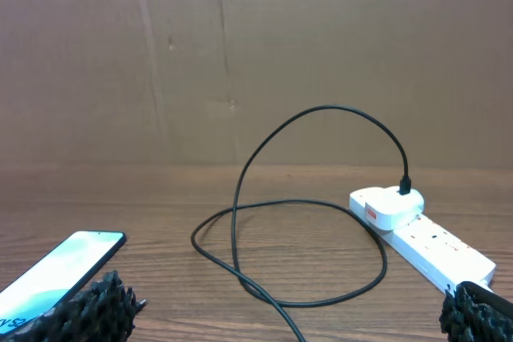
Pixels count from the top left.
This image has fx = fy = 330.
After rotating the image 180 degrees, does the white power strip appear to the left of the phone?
yes
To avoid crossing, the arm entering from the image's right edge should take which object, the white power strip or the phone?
the white power strip
